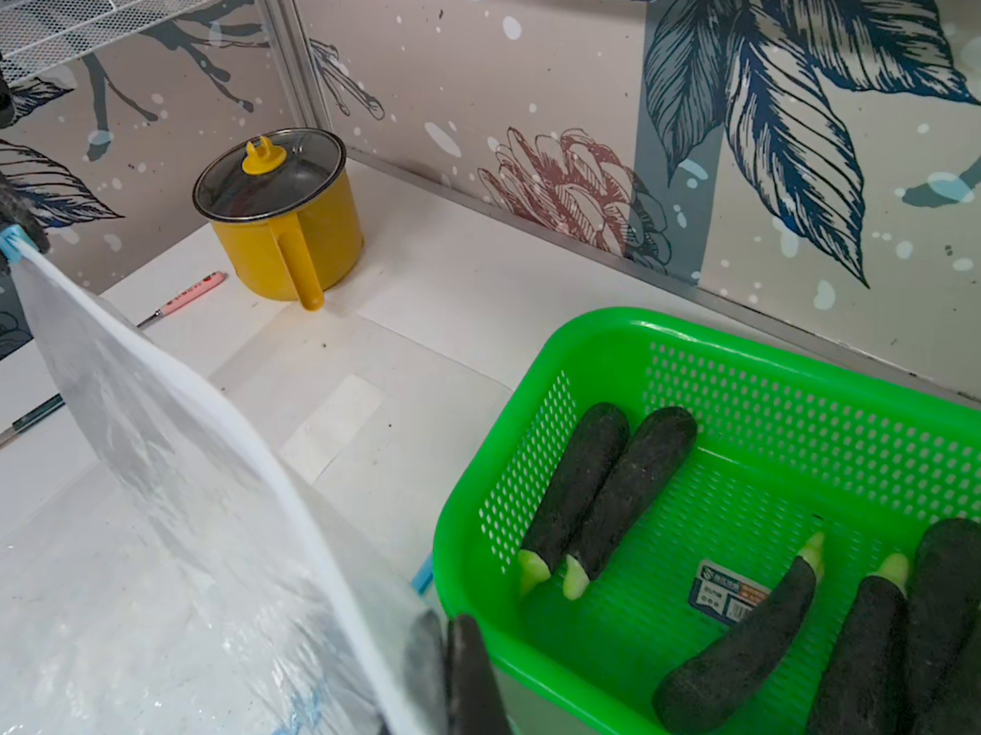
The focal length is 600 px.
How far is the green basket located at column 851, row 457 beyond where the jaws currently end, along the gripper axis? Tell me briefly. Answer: About 269 mm along the axis.
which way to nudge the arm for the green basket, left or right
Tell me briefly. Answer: Right, that's it.
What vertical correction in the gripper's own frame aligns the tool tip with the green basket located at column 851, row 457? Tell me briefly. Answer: It's 188 mm down in the gripper's frame.
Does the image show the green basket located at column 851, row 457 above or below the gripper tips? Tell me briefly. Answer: The green basket located at column 851, row 457 appears above the gripper tips in the image.
